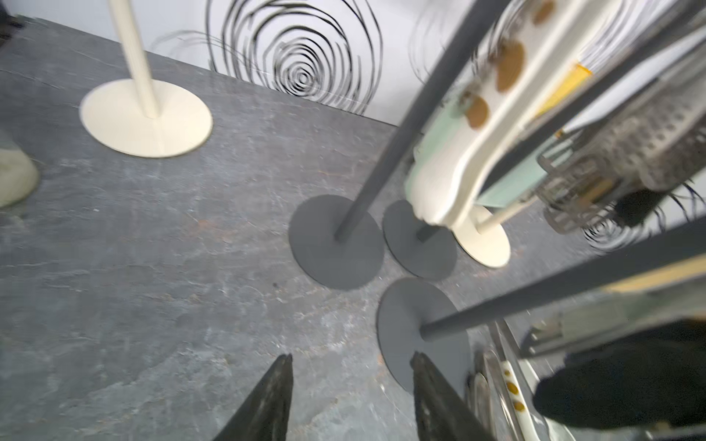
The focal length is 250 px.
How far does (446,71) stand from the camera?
0.548ft

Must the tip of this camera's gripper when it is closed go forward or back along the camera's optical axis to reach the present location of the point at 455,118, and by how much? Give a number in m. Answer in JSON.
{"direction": "forward", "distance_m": 0.047}

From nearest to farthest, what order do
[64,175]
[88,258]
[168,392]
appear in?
1. [168,392]
2. [88,258]
3. [64,175]

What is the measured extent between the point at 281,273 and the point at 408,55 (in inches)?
17.87

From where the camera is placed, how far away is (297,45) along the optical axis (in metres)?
0.444

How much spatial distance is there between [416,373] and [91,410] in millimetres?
260

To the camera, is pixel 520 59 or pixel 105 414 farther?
pixel 105 414

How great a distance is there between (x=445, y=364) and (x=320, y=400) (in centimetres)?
16.5

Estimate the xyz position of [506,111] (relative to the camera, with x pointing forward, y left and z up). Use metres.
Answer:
(0.119, -0.075, 0.050)

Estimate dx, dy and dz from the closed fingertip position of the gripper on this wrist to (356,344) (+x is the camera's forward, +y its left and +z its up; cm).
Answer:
(19.2, -0.7, -8.2)

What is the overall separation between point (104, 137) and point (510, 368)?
588 millimetres

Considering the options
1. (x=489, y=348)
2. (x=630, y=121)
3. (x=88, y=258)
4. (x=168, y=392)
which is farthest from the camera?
(x=489, y=348)

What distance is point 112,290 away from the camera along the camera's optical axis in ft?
0.754

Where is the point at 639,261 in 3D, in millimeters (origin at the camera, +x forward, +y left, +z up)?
(145, -170, -21)

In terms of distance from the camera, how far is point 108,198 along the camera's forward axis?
10.48 inches

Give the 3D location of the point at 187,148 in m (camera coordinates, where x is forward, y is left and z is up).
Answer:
(0.330, 0.219, 0.093)

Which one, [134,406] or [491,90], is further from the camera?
[134,406]

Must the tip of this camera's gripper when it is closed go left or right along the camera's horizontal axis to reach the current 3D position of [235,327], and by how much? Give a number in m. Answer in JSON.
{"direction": "left", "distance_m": 0.117}

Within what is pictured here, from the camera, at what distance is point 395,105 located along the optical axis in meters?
0.559

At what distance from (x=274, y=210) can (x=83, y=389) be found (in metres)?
0.225

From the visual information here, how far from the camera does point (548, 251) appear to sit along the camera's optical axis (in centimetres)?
53.5

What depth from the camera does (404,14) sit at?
0.428m

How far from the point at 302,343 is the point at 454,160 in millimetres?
228

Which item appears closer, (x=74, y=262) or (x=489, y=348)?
(x=74, y=262)

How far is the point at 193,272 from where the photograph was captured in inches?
10.31

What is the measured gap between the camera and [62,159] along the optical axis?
0.883ft

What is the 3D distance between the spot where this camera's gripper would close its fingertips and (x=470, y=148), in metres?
0.115
